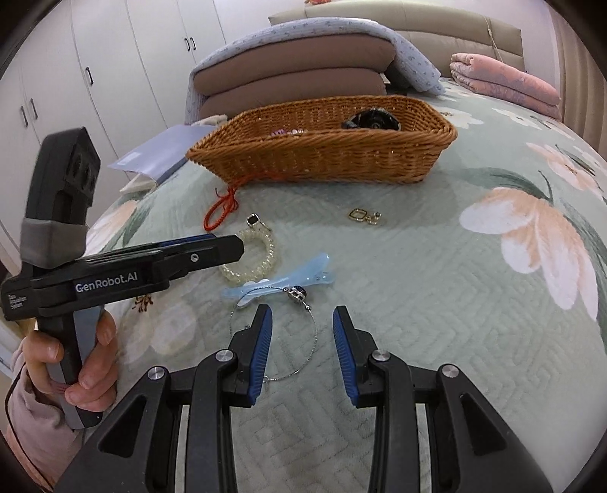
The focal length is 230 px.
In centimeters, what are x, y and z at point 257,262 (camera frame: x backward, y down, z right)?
(-17.9, 0.8, -3.5)

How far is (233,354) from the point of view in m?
0.078

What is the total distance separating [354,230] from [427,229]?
0.200 feet

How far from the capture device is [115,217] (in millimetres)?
339

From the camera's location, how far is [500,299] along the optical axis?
0.111 m

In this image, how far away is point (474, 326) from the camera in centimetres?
10.6

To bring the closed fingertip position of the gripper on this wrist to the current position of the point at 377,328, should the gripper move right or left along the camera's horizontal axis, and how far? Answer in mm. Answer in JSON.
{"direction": "right", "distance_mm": 41}

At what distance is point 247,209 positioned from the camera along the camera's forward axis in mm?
232

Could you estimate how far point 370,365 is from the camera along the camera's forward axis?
75mm

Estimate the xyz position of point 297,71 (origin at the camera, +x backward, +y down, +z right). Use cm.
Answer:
(-52.5, -52.4, -1.6)

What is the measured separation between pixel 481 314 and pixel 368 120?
0.234 meters

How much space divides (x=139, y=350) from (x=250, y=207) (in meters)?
0.173

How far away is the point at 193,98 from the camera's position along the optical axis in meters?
0.626

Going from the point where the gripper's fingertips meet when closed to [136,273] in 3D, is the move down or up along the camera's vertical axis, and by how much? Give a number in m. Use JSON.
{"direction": "up", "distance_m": 0.026}

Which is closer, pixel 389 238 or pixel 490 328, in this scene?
pixel 490 328

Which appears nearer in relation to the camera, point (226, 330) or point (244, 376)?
point (244, 376)

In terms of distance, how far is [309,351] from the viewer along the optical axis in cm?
12.3

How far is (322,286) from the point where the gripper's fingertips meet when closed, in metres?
0.029

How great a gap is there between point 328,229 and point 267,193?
9.3cm

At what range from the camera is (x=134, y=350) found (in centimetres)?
14.0

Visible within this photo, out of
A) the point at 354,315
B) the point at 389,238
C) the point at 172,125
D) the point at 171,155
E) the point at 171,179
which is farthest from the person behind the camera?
the point at 172,125

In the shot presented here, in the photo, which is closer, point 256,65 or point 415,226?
point 415,226

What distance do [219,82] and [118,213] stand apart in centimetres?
52.3

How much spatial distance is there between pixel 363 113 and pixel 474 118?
38.8 centimetres

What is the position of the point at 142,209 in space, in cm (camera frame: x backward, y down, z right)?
(-31.6, -7.2, -26.7)

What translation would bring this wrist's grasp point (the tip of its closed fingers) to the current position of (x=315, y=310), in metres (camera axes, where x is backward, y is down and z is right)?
(-0.011, -0.001, 0.007)

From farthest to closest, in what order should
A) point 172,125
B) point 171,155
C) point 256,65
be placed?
1. point 172,125
2. point 256,65
3. point 171,155
